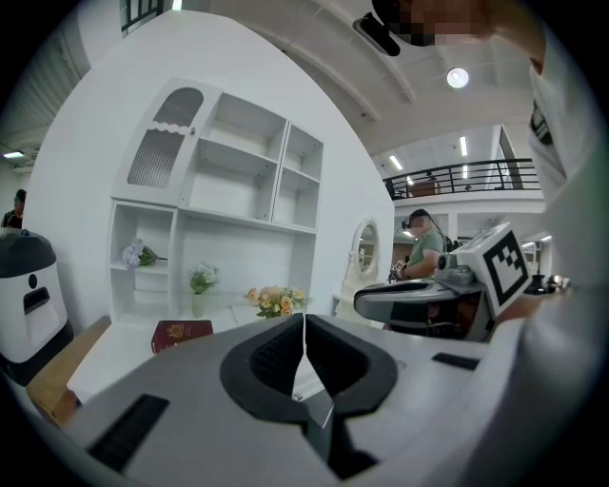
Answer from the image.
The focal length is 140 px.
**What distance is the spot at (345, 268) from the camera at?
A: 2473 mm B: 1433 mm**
B

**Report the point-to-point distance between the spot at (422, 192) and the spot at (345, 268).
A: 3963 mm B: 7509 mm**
A

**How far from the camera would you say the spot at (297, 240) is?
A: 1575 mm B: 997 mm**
B

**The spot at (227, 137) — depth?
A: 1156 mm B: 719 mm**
B

